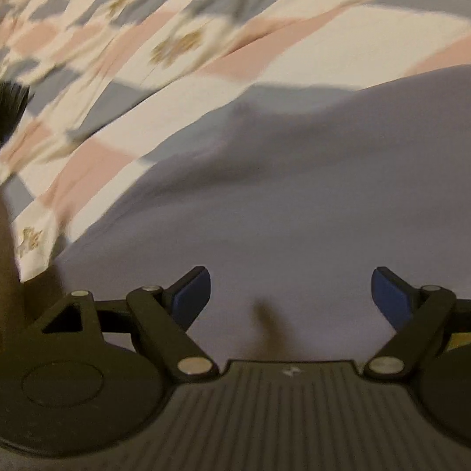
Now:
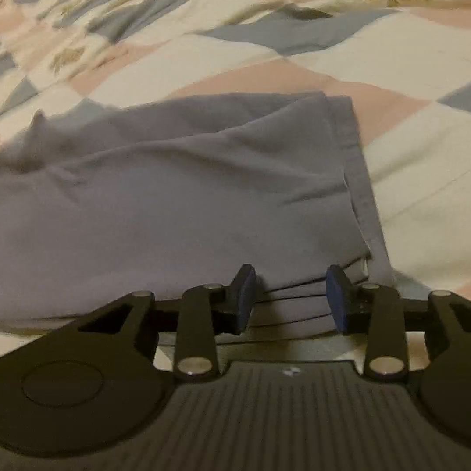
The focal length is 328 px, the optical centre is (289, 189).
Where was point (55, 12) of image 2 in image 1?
[102, 12]
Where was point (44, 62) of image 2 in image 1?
[136, 59]
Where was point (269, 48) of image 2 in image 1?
[467, 16]
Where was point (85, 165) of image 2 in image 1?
[367, 155]
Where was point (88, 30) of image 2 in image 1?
[194, 12]
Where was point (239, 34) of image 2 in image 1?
[420, 3]
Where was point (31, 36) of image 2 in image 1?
[83, 42]
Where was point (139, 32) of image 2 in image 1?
[273, 6]
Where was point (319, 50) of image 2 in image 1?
out of view
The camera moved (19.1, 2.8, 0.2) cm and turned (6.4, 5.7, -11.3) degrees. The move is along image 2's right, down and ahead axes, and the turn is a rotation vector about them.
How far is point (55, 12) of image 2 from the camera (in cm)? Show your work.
In image 1: (102, 12)
Lens distortion: too large to triangulate
Depth by eye: about 58.2 cm
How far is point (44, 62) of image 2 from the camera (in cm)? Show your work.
In image 1: (136, 59)
Lens distortion: too large to triangulate
Depth by eye: about 40.4 cm
